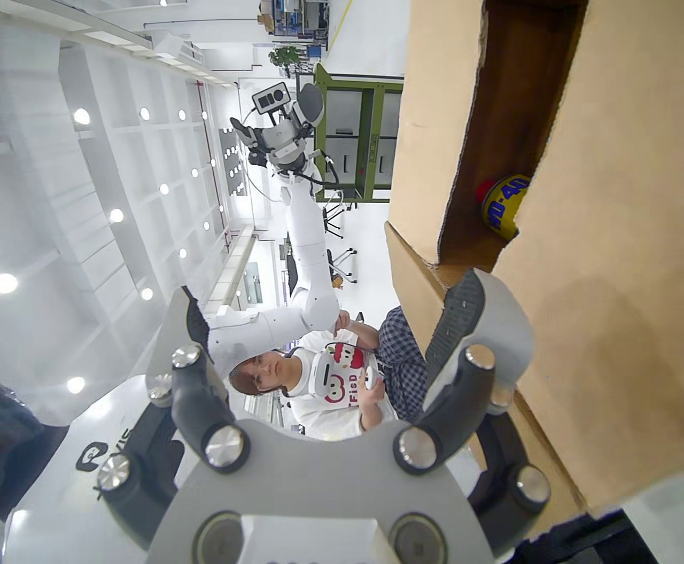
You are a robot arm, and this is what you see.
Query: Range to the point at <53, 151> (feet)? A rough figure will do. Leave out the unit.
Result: 10
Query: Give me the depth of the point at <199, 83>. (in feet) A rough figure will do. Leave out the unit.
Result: 19
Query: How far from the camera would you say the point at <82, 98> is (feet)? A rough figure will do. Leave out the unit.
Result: 11
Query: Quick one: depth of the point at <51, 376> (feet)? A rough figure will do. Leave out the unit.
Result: 10
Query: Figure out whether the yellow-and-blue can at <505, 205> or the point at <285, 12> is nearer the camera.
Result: yellow-and-blue can at <505, 205>
